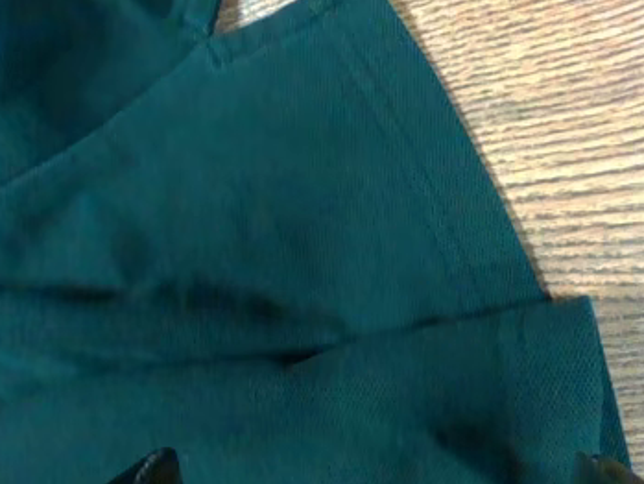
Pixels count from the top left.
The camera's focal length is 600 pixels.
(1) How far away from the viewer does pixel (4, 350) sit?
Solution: ~19.8 cm
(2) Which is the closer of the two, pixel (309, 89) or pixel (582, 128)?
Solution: pixel (582, 128)
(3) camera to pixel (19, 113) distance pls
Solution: ~18.8 cm
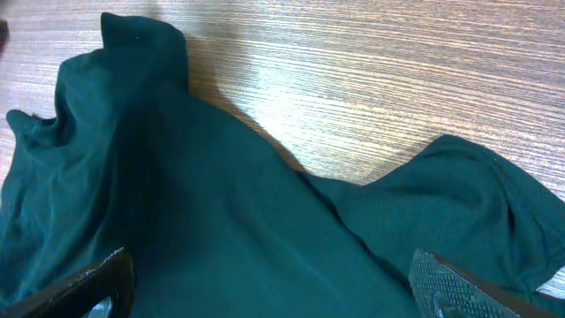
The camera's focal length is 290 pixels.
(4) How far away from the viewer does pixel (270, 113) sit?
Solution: ~24.4 cm
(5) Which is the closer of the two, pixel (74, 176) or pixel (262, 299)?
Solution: pixel (262, 299)
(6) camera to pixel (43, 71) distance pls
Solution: ~37.3 cm
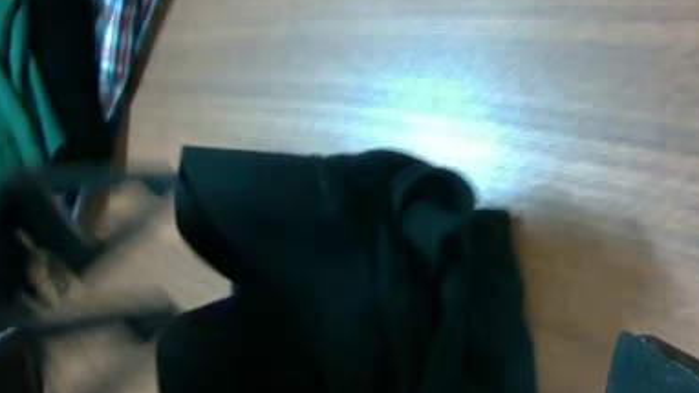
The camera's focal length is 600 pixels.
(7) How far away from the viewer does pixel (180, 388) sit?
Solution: ~21.7 cm
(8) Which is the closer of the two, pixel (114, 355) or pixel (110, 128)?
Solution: pixel (114, 355)
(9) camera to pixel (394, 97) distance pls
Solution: ~39.5 cm
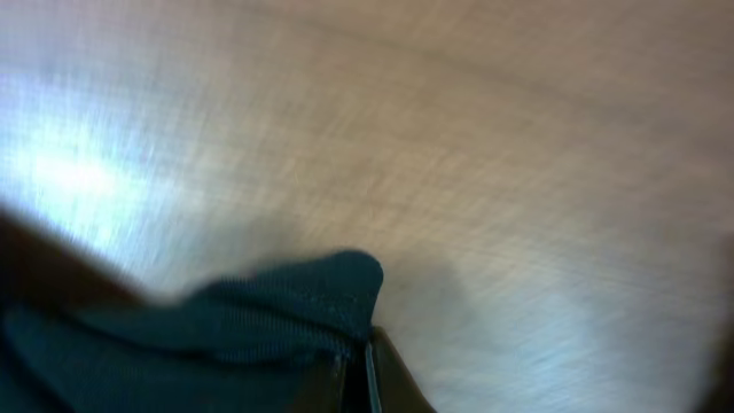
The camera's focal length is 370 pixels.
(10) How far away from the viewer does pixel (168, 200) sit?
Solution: ~13.8 cm
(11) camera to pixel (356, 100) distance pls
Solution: ~14.4 cm
